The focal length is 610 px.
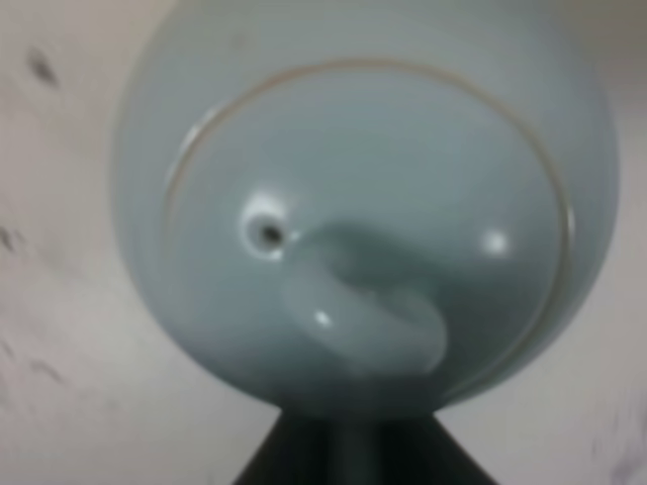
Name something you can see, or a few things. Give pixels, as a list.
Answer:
- blue porcelain teapot (354, 202)
- lid knob (364, 323)

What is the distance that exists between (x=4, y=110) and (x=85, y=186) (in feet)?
0.138

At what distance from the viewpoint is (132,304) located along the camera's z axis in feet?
0.861

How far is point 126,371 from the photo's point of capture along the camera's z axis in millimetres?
270

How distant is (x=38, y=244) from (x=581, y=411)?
0.784 ft

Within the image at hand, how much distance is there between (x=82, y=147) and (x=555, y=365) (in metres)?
0.213

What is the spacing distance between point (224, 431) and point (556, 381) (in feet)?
0.475

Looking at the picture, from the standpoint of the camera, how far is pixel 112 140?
244 millimetres

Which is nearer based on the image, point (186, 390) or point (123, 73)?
point (123, 73)

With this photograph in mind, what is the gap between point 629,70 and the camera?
227 millimetres

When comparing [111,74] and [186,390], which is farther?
[186,390]

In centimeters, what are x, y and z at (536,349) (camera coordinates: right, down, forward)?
(8.4, 4.2, 24.8)

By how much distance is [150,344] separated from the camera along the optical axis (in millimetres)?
266

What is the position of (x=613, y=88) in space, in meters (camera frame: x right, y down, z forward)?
(0.106, -0.057, 0.229)

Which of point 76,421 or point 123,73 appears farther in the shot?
point 76,421

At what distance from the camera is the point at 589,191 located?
0.776 ft

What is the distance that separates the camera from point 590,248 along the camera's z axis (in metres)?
0.242

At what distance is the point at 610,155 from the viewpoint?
0.235 meters
